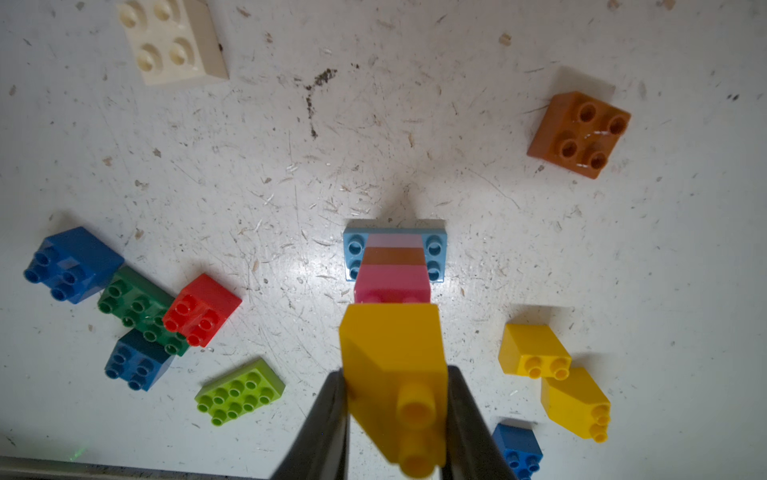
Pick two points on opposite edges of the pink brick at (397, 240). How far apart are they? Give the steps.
Actual span ~ 3.3 cm
Opposite edges: (367, 239), (422, 241)
Apparent span = sqrt((422 - 367)**2 + (241 - 239)**2) = 55 px
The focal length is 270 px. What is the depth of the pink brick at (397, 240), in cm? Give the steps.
Depth = focal length * actual span / apparent span = 270 * 3.3 / 55 = 16.2 cm
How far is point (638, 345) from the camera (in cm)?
20.1
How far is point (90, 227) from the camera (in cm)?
17.4
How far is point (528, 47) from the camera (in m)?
0.145
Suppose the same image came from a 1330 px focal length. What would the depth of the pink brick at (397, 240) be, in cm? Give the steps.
Depth = focal length * actual span / apparent span = 1330 * 3.3 / 55 = 79.8 cm
